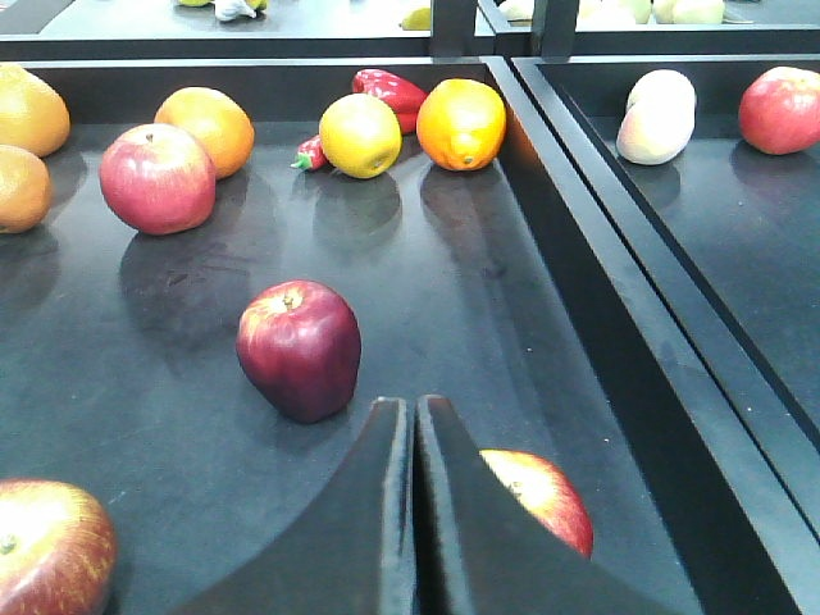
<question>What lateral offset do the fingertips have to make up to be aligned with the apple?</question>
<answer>Roughly 60 mm left for the apple.</answer>
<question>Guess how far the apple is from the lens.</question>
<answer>About 357 mm.</answer>
